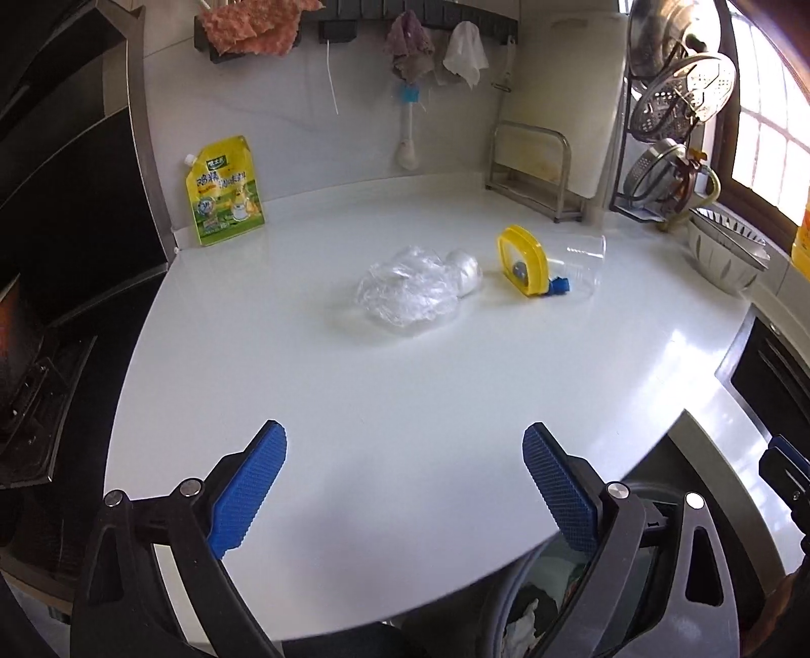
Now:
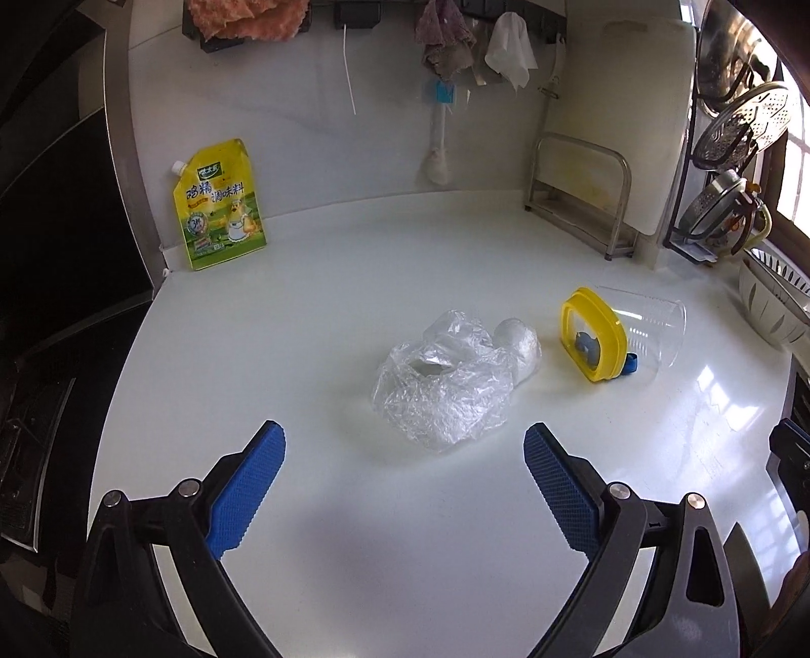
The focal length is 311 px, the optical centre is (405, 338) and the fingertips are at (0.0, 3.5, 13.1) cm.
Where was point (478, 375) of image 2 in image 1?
[430, 280]
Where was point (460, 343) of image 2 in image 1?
[418, 262]
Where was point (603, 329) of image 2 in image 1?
[526, 250]
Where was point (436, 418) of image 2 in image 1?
[400, 304]
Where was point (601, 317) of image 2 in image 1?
[525, 242]
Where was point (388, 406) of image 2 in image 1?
[366, 299]
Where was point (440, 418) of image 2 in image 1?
[403, 304]
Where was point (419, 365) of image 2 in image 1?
[387, 272]
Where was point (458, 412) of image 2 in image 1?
[416, 301]
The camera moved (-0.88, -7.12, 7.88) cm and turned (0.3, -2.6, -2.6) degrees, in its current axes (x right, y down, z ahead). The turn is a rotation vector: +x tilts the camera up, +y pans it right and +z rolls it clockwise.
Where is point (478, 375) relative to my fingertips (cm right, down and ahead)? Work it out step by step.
In image 1: (430, 280)
Lens distortion: small
Corrected for the turn = (430, 280) rotated by (-0.3, 2.6, 2.6) degrees = (447, 283)
Shift in y = 283 - 375 = -92 px
Pixels from centre = 283 - 338 = -55 px
Depth = (focal length * move down - pixels from centre * move ahead) / shift = (311 * (-7.12) - (-55) * 7.88) / (-92) = (-2214.32 - (-433.4)) / (-92) = -1780.92 / (-92) = 19.4 cm
Right of the camera = (x - centre x) * depth / focal length = (478 - 405) * 19.4 / 311 = 4.6 cm
Down from the camera = (y - centre y) * depth / focal length = (375 - 338) * 19.4 / 311 = 2.3 cm
From the fingertips = (right, down, depth) - fingertips = (4.6, 2.3, 19.4) - (0.0, 3.5, 13.1) = (4.6, -1.2, 6.3) cm
Would the fingertips close on that exact spot? no
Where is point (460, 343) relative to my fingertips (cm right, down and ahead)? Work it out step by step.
In image 1: (418, 262)
Lens distortion: small
Corrected for the turn = (418, 262) rotated by (-0.3, 2.6, 2.6) degrees = (436, 264)
Shift in y = 264 - 343 = -79 px
Pixels from centre = 264 - 338 = -74 px
Depth = (focal length * move down - pixels from centre * move ahead) / shift = (311 * (-7.12) - (-74) * 7.88) / (-79) = (-2214.32 - (-583.12)) / (-79) = -1631.2 / (-79) = 20.6 cm
Right of the camera = (x - centre x) * depth / focal length = (460 - 405) * 20.6 / 311 = 3.6 cm
Down from the camera = (y - centre y) * depth / focal length = (343 - 338) * 20.6 / 311 = 0.3 cm
From the fingertips = (right, down, depth) - fingertips = (3.6, 0.3, 20.6) - (0.0, 3.5, 13.1) = (3.6, -3.2, 7.5) cm
Would the fingertips close on that exact spot? no
